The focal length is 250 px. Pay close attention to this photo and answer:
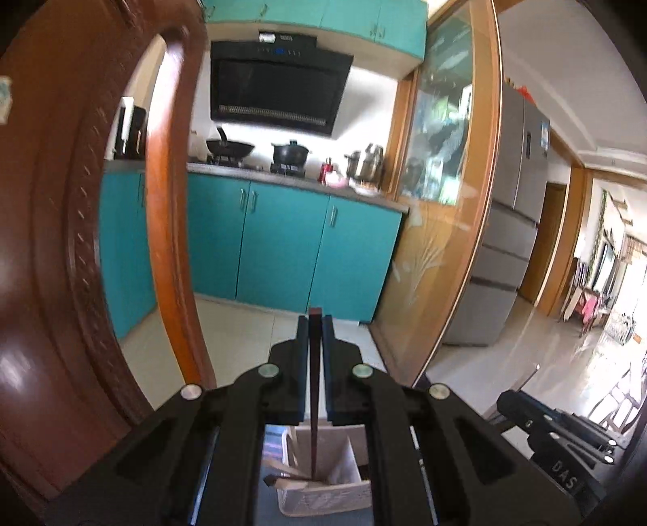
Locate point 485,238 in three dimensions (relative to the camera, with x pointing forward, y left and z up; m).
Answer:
(1.199, -1.021, 0.142)

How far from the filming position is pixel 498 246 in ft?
3.99

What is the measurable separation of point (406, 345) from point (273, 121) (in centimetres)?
159.3

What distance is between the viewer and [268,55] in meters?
1.10

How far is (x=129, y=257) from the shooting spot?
0.85m

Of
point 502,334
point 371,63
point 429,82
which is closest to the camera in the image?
point 429,82

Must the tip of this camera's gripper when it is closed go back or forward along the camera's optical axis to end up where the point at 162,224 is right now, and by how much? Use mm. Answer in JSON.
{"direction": "forward", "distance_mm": 51}

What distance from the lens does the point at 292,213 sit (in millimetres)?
1268

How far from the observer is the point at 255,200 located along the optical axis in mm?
1233

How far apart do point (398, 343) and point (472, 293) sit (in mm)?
622

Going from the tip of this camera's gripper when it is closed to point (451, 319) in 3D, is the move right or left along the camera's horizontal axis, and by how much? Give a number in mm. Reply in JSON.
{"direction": "right", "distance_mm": 518}

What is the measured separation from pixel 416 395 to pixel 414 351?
1.06 metres

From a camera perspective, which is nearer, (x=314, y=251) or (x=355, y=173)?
(x=314, y=251)

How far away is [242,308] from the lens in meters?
1.44

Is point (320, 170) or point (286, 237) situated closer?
point (286, 237)

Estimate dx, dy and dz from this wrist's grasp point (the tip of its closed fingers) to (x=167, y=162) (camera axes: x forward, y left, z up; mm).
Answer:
(38, 119, 117)

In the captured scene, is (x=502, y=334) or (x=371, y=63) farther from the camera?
(x=502, y=334)

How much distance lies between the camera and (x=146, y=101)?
1.05 meters

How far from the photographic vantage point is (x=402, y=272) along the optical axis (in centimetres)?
127.0

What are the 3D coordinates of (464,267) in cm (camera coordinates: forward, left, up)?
(76.2, -53.7, -1.8)

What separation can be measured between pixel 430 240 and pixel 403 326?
43.5 cm

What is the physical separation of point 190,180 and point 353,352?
1.36 meters

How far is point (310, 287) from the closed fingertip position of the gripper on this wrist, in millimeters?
1287

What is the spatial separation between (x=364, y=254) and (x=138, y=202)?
3.840 ft

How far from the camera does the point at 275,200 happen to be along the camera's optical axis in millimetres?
1239

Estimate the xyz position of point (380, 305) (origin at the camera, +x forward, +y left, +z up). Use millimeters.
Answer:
(1481, -420, -265)

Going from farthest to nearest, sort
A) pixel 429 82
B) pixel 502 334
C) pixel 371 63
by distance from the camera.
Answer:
1. pixel 502 334
2. pixel 371 63
3. pixel 429 82
